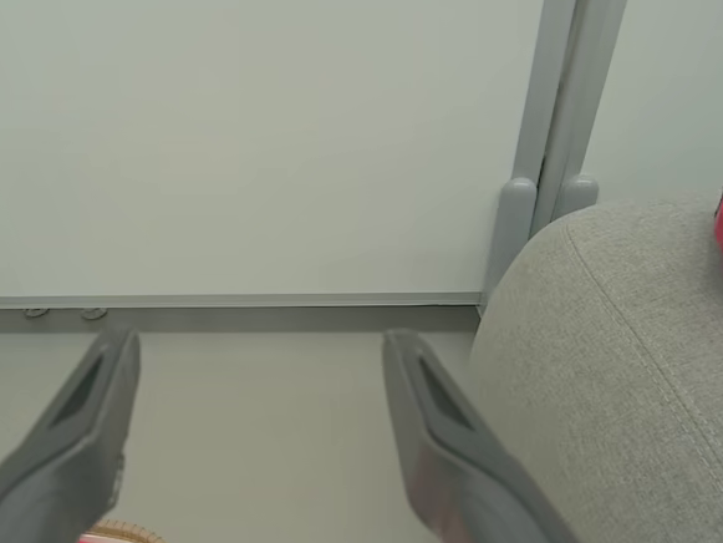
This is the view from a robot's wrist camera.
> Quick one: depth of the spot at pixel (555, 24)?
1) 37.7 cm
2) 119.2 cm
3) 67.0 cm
3) 67.0 cm
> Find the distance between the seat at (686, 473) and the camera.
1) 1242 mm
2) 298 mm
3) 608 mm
2) 298 mm
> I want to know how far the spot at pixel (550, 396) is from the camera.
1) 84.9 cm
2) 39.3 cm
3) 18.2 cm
2) 39.3 cm
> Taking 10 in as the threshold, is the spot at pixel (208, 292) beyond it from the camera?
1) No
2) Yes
2) Yes
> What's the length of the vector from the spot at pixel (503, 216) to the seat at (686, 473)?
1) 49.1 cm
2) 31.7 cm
1) 49.1 cm
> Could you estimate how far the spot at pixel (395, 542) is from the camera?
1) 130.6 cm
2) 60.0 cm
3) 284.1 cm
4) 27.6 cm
2) 60.0 cm
